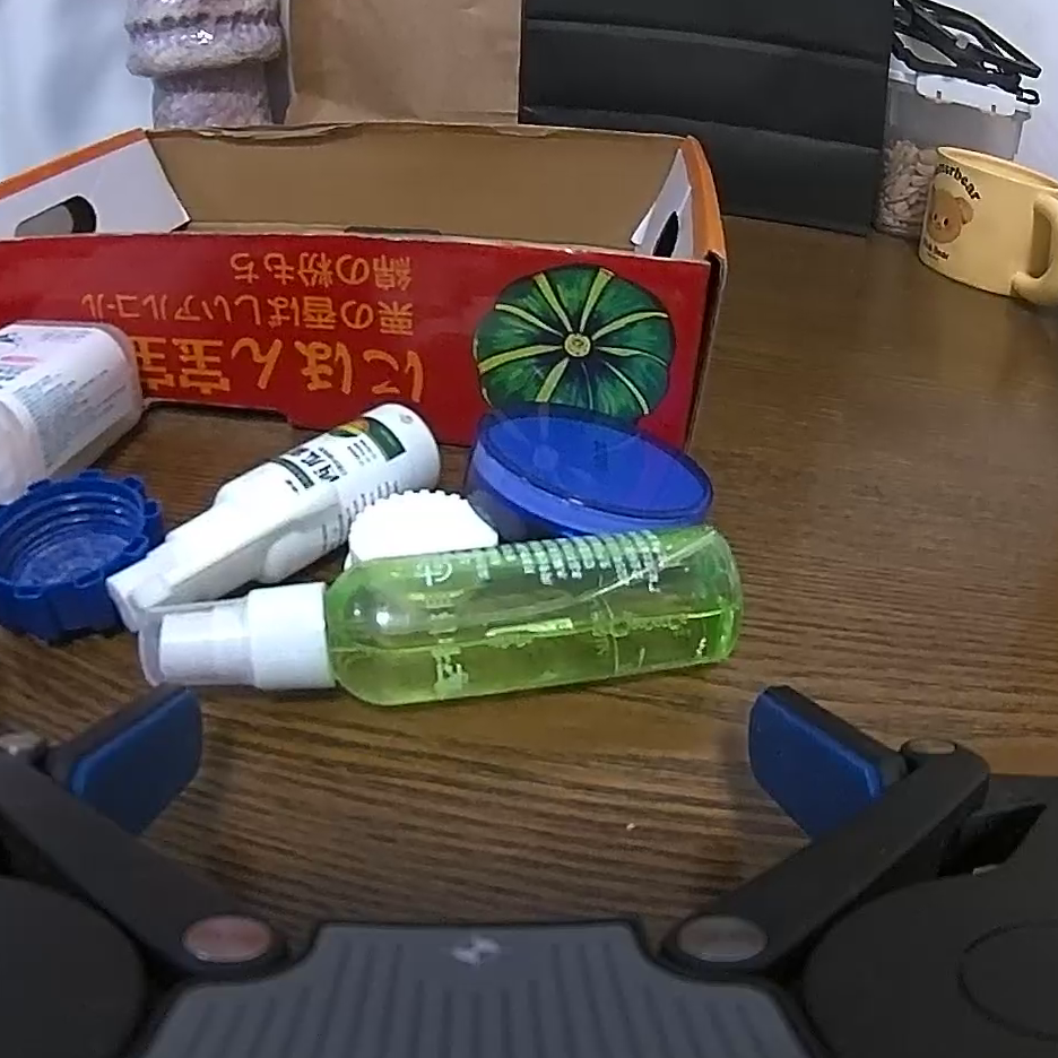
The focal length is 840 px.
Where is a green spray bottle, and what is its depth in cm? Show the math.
Position in the image: (541, 614)
Endpoints: (143, 661), (740, 592)
Size in pixels = √((740 − 143)² + (661 − 592)²) = 601 px
Actual size ≈ 13.4 cm
Depth = focal length × actual size ÷ size in pixels = 840 × 13.4 ÷ 601 = 18.7 cm
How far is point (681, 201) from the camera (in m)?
0.354
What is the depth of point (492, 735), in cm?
18.0
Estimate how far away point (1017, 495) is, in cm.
26.0
